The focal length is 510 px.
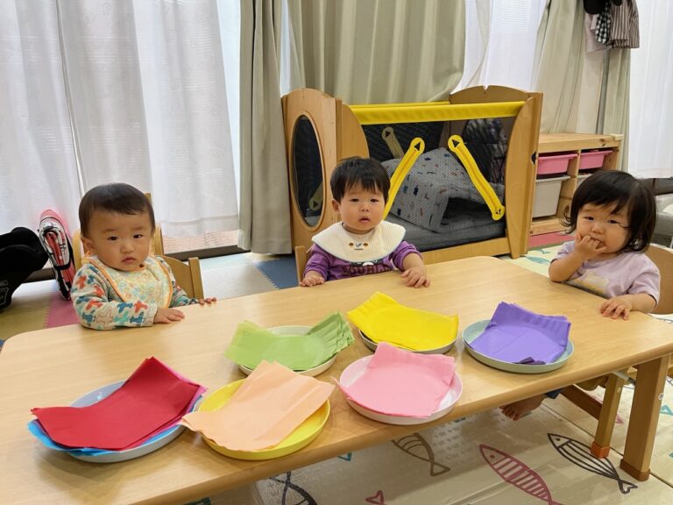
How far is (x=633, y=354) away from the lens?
37.3 inches

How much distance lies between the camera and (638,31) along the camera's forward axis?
11.1ft

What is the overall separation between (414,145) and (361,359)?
1690 mm

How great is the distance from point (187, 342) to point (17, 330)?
4.94 feet

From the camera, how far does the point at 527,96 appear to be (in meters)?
2.67

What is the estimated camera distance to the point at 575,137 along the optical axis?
10.9 feet

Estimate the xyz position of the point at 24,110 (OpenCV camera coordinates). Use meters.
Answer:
(-1.42, -0.65, 2.31)

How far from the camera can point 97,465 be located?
2.23 ft

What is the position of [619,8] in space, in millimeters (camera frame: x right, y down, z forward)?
(1829, -1580, 3295)

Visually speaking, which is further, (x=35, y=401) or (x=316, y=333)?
(x=316, y=333)

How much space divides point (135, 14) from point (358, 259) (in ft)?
5.76

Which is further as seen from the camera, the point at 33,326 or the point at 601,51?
the point at 601,51

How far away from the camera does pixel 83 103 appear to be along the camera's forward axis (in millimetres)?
2373

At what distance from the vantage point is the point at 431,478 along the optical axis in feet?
4.11

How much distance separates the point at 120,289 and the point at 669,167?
4470 mm

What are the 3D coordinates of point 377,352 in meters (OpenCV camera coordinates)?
(0.07, 0.18, 0.92)

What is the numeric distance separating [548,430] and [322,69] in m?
2.15

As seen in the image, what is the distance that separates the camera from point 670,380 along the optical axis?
1.69 metres

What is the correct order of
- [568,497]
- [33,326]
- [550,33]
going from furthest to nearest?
[550,33]
[33,326]
[568,497]

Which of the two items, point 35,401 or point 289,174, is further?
point 289,174

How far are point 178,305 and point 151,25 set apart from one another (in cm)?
172

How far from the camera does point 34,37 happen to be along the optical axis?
2.24 m

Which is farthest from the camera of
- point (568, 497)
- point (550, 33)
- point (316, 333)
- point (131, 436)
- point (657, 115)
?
point (657, 115)
